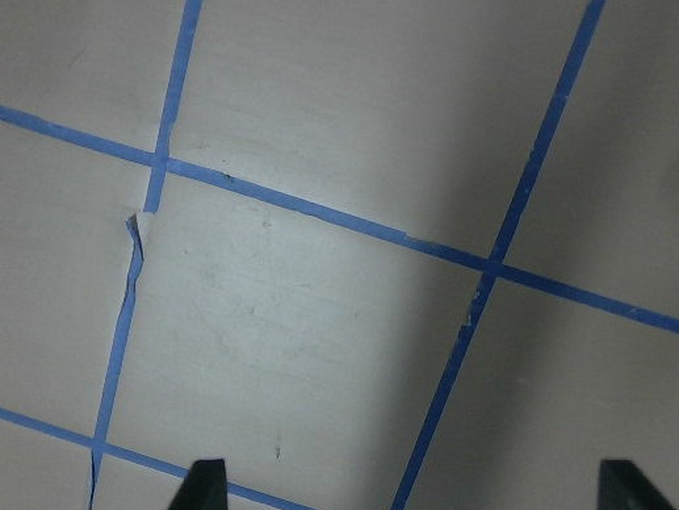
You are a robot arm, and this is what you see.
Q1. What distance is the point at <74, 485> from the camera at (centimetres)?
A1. 50.4

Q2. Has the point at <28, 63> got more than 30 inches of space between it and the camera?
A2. No

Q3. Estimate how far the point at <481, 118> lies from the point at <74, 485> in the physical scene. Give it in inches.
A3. 16.9

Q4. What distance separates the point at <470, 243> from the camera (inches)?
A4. 16.3

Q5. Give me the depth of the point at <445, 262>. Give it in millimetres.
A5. 420

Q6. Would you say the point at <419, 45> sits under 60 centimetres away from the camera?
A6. Yes

